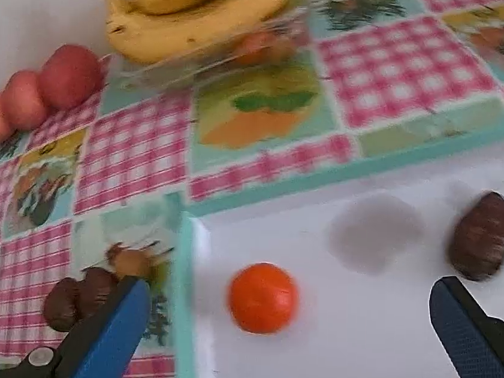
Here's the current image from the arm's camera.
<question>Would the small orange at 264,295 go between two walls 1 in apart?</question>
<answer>no</answer>
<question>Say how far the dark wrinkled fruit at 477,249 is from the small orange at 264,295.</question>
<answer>That's roughly 4.4 in.</answer>
